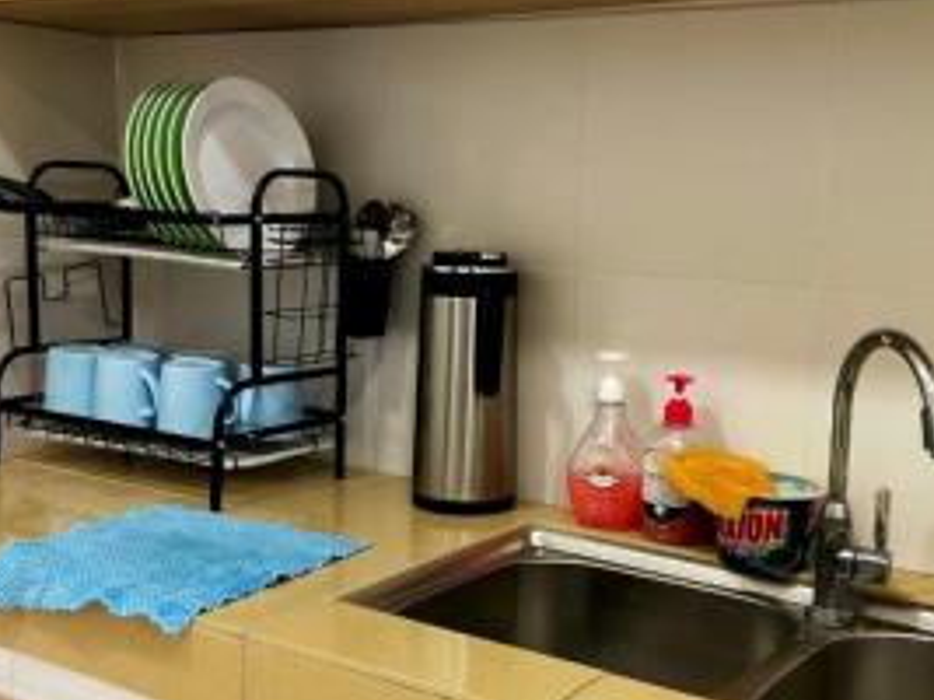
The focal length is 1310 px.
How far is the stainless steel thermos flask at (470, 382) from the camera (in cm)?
153.4
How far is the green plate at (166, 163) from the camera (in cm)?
164.8
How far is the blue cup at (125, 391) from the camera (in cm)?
166.9
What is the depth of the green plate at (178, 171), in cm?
163.9
